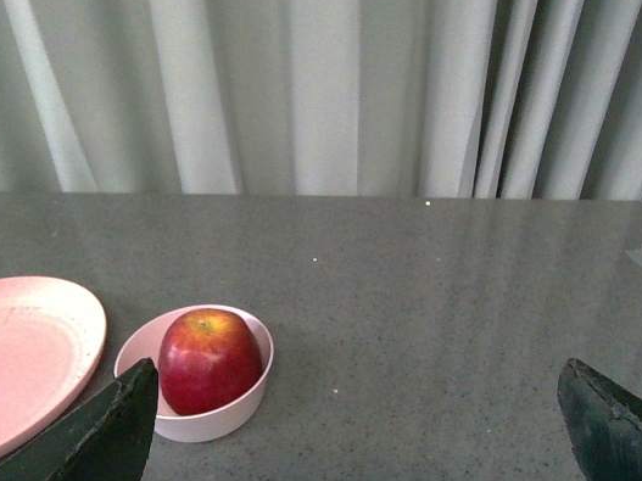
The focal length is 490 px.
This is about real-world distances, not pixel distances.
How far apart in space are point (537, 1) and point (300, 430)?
53.9cm

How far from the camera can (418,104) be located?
0.665m

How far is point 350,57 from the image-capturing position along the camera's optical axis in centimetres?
61.9

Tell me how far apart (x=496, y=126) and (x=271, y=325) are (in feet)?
1.320

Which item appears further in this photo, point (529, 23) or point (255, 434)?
point (529, 23)

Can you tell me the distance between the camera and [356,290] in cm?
52.5

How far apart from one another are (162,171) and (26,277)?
1.022 feet

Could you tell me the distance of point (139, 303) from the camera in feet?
1.655

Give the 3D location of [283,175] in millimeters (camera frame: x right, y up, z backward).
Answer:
(-57, 98, -745)

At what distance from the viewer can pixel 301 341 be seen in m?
0.453

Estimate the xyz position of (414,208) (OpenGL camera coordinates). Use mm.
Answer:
(136, 45, -707)

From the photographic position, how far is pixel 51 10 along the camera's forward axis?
0.608 meters

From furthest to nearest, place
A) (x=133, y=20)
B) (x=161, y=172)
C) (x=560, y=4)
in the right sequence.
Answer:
(x=161, y=172) → (x=133, y=20) → (x=560, y=4)

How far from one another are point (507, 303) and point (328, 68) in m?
0.366

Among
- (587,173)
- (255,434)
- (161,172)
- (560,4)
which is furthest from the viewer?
(161,172)

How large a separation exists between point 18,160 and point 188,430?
637 millimetres

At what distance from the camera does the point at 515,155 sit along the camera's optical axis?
0.672 metres

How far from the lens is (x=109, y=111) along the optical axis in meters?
0.697

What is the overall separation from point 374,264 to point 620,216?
0.382 metres

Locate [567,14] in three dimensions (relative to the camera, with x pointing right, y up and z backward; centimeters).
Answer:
(27.7, 25.5, -55.5)

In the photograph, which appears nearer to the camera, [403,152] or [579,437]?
[579,437]

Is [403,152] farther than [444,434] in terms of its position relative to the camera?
Yes

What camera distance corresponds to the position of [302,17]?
613 mm
